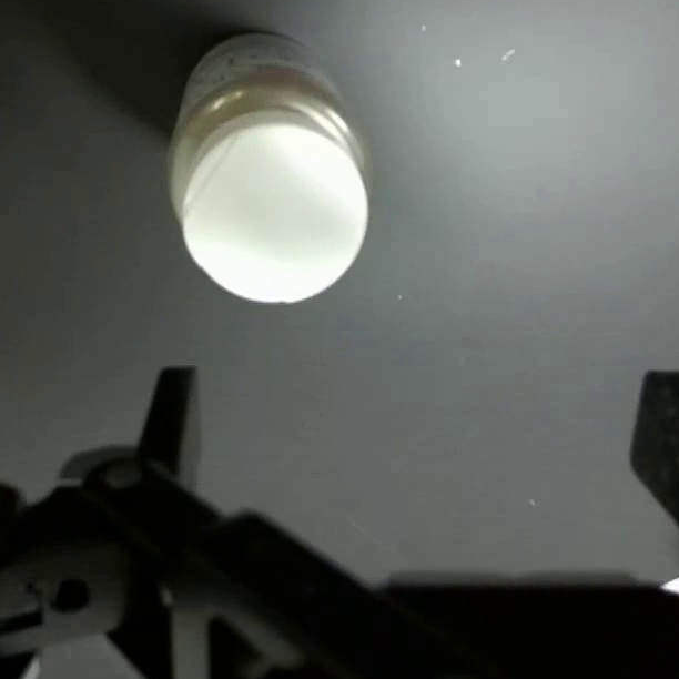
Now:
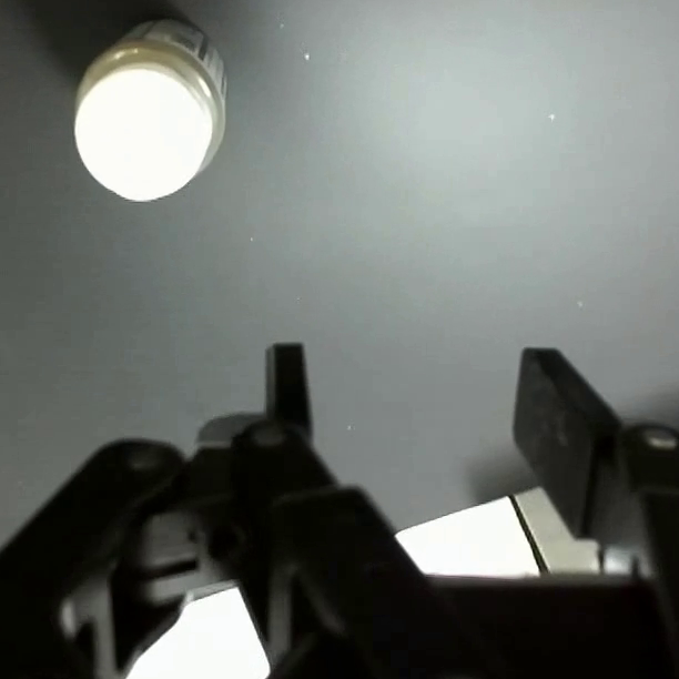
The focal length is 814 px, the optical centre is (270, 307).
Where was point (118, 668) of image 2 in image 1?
on the gripper
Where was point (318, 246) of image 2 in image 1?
[485, 295]
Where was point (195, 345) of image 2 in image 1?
[340, 430]
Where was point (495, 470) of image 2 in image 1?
out of view
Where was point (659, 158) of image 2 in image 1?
out of view
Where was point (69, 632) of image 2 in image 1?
on the gripper
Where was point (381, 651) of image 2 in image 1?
on the gripper
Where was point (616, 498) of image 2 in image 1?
on the gripper
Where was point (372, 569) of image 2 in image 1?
on the gripper
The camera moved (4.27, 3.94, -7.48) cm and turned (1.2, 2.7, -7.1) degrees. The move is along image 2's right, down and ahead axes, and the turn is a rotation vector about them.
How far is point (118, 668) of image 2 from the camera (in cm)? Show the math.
In image 1: it moves with the camera, so can't triangulate
Estimated depth ≈ 10.7 cm
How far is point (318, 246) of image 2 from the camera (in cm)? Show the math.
In image 1: (485, 295)
Lens distortion: small
Corrected for the turn = (485, 295) rotated by (-1.2, -2.7, 7.1) degrees = (443, 336)
Disparity in x = 443 - 318 = 125 px
Pixels from centre = 443 - 270 = 173 px
Depth = (focal length × move right - pixels from centre × move ahead) / disparity = (814 × 4.27 - 173 × (-7.48)) / 125 = (3475.78 - (-1294.04)) / 125 = 4769.82 / 125 = 38.2 cm
